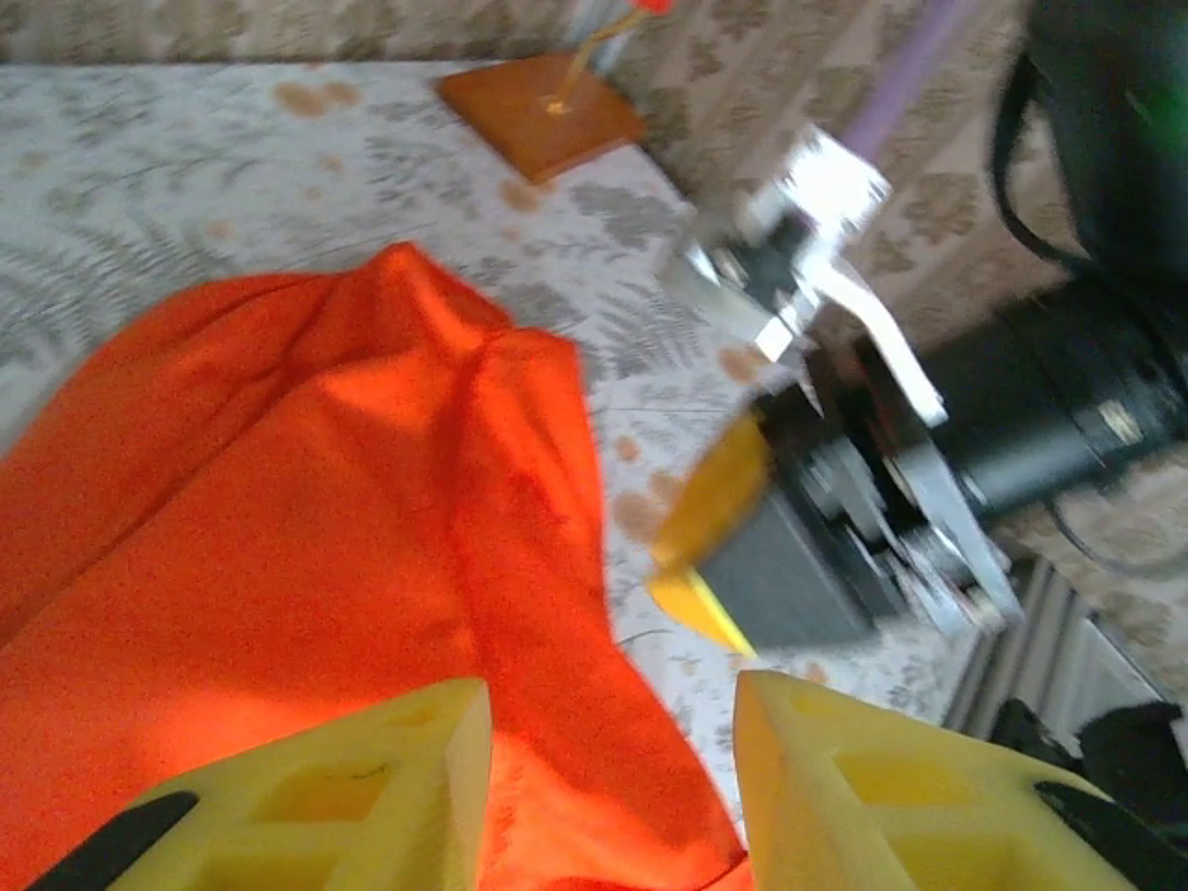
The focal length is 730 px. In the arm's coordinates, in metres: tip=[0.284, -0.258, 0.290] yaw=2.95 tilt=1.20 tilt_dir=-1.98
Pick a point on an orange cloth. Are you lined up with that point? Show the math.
Orange cloth: pixel (307, 502)
Spot straight below the gripper: below the image
Offset right in the image ≈ -0.038 m
Offset up in the image ≈ 0.156 m
Image right, in the arm's axes = (cos(yaw), sin(yaw)) = (cos(2.95), sin(2.95)) = (-0.982, 0.190)
Image up, in the arm's axes = (-sin(yaw), cos(yaw)) = (-0.190, -0.982)
Move = offset right × image right + offset up × image up = -0.038 × (-0.982, 0.190) + 0.156 × (-0.190, -0.982) = (0.008, -0.160) m
Goal = tip + move = (0.284, -0.258) + (0.008, -0.160) = (0.292, -0.418) m
Length of the move = √(0.008² + (-0.160)²) = 0.160 m
Lined up (within 0.02 m)? 0.160 ≥ 0.02, so no
